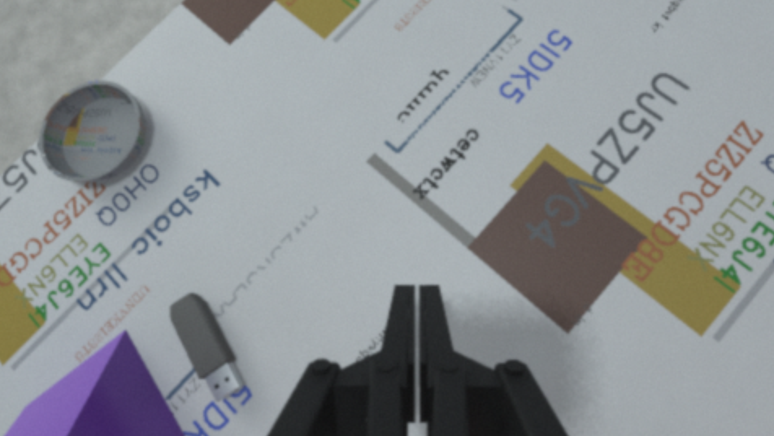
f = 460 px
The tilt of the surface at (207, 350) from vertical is 89 deg.
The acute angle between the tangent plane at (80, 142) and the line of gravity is 90 deg.
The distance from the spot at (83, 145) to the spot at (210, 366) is 0.14 m.
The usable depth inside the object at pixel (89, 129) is 0.01 m.
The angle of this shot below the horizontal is 74 deg.
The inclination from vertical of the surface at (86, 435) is 0 deg.
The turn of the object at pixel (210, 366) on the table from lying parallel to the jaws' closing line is 57 deg.
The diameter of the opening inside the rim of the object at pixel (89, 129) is 0.05 m.
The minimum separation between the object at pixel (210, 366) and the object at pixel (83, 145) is 0.08 m.
